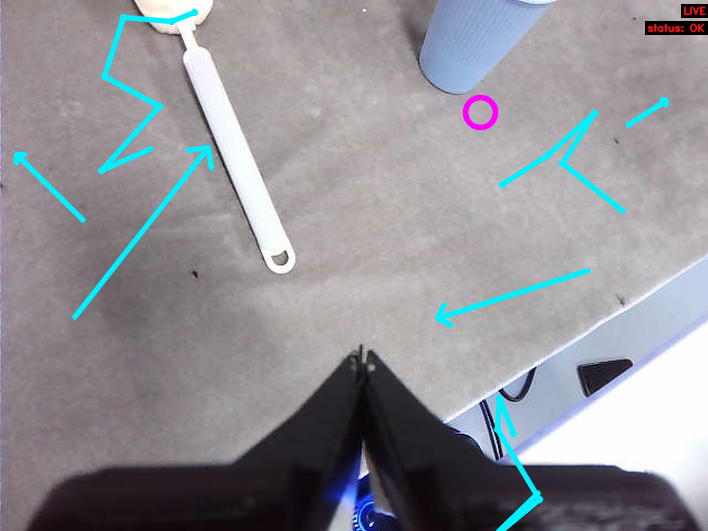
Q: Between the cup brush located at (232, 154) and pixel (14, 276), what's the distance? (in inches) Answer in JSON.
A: {"estimate_in": 5.6}
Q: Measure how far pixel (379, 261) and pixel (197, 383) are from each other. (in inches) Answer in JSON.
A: {"estimate_in": 5.6}
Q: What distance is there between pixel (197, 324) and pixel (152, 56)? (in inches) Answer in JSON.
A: {"estimate_in": 7.9}
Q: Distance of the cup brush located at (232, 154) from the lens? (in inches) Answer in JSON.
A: {"estimate_in": 12.9}
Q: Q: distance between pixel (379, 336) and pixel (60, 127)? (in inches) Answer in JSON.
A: {"estimate_in": 9.7}
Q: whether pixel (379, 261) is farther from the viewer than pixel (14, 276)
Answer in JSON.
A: {"estimate": true}
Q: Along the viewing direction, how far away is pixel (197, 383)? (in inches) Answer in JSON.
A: {"estimate_in": 11.4}
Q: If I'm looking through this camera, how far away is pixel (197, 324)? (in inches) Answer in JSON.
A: {"estimate_in": 11.8}
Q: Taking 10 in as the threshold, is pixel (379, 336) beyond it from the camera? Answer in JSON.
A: {"estimate": true}
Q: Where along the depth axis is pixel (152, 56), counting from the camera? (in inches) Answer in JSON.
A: {"estimate_in": 14.2}
